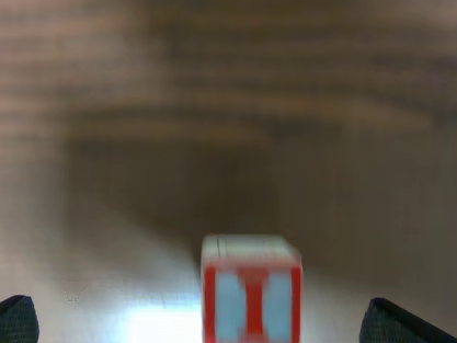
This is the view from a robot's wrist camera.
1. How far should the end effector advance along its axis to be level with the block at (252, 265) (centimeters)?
1.4
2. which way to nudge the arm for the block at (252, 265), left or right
right
